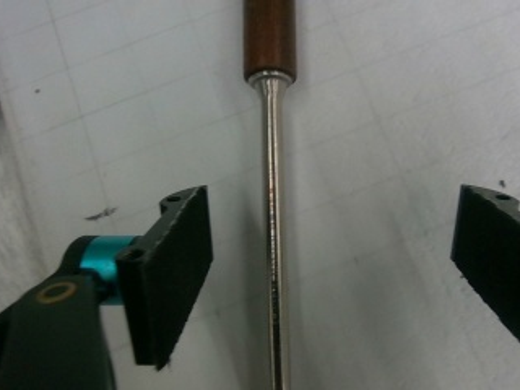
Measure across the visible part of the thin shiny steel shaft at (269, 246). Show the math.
Real size: about 9.1 cm
Opposite edges: (269, 72), (269, 364)
Apparent size = 364 - 72 = 292 px
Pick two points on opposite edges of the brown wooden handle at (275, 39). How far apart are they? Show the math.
Real size: about 1.6 cm
Opposite edges: (244, 39), (294, 39)
Apparent size = 294 - 244 = 50 px
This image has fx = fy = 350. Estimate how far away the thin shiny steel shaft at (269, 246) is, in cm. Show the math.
Depth = focal length * real size / apparent size = 350 * 9.1 / 292 = 10.9 cm
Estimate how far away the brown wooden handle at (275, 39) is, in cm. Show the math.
Depth = focal length * real size / apparent size = 350 * 1.6 / 50 = 11.2 cm
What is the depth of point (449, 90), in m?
0.12
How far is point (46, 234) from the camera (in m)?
0.12
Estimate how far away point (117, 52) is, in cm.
12.7
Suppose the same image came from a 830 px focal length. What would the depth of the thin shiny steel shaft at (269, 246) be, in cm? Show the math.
Depth = focal length * real size / apparent size = 830 * 9.1 / 292 = 25.9 cm
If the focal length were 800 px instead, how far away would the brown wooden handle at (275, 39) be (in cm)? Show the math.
Depth = focal length * real size / apparent size = 800 * 1.6 / 50 = 25.6 cm
